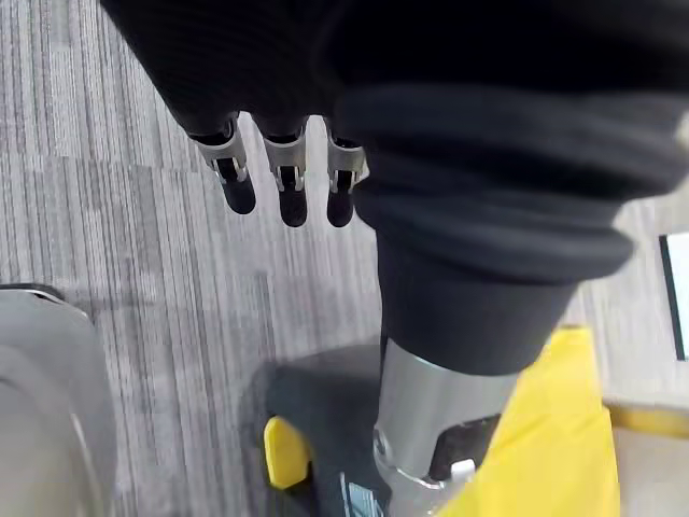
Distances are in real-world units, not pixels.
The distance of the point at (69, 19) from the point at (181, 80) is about 63.8 cm.
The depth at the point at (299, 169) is 16.7 cm.
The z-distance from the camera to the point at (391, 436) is 10.0 cm.
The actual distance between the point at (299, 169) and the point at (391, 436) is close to 12.8 cm.
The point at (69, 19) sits 47.1 cm from the camera.
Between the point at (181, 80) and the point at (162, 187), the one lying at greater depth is the point at (162, 187).
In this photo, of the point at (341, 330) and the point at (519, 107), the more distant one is the point at (341, 330).
